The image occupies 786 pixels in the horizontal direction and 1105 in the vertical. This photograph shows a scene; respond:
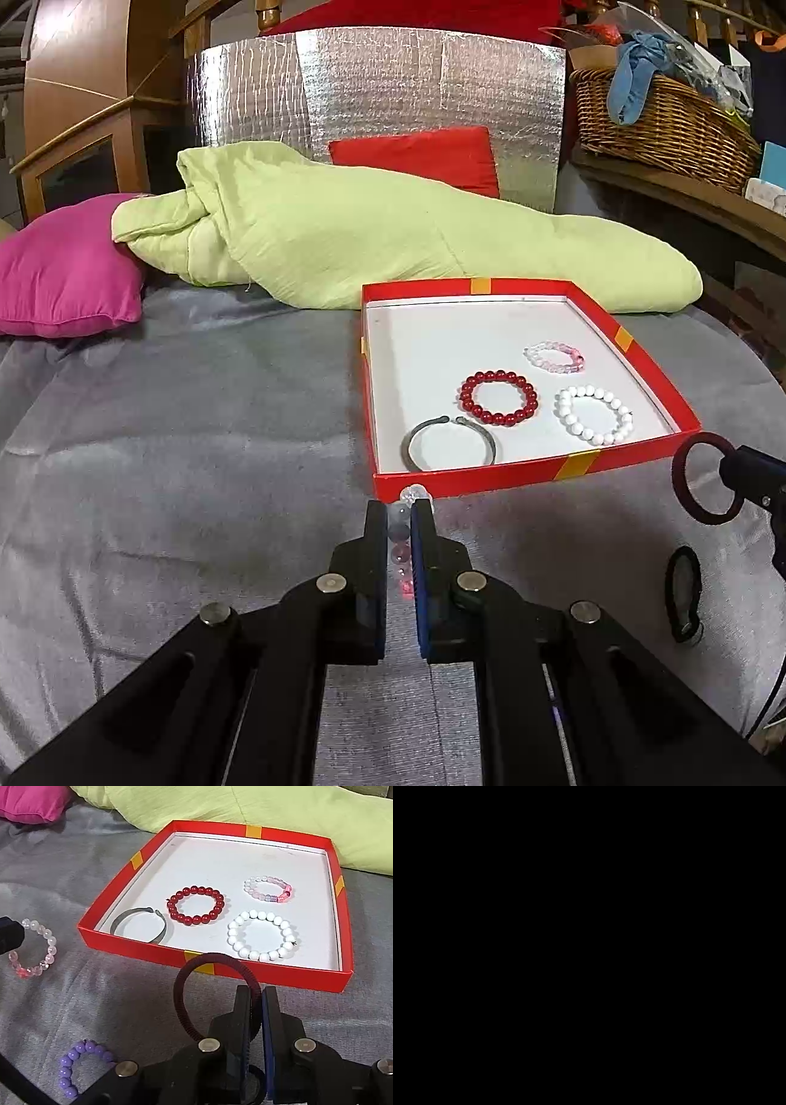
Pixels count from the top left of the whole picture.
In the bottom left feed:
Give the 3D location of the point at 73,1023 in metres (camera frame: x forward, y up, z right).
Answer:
(0.210, -0.068, -0.110)

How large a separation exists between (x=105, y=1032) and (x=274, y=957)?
0.16 m

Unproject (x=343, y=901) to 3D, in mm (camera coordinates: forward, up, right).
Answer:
(253, 47, 157)

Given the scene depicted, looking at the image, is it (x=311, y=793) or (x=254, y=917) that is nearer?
(x=254, y=917)

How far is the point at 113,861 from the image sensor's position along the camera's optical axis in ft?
1.31

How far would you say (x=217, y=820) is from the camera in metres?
0.41

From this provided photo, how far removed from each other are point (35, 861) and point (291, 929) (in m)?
0.47

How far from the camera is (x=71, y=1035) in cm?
20.2

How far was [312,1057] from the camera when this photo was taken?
0.223ft

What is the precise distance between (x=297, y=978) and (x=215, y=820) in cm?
31.4

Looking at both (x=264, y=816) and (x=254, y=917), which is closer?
(x=254, y=917)

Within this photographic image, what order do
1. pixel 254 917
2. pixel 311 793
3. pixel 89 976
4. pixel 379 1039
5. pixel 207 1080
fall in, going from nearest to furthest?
pixel 207 1080 → pixel 379 1039 → pixel 89 976 → pixel 254 917 → pixel 311 793

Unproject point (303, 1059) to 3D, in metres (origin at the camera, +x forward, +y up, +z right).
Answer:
(0.069, -0.034, 0.030)

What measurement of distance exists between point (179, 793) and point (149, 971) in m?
0.32

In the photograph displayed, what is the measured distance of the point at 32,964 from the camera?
256 millimetres

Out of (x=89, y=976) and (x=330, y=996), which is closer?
(x=330, y=996)

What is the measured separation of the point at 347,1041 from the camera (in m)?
0.18

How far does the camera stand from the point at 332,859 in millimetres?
324

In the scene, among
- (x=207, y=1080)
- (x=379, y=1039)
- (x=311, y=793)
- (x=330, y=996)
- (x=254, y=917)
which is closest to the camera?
(x=207, y=1080)

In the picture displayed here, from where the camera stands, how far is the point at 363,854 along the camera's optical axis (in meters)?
0.34

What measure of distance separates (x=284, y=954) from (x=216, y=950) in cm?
6.4

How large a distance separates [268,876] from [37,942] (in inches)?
11.79

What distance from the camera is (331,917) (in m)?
0.27
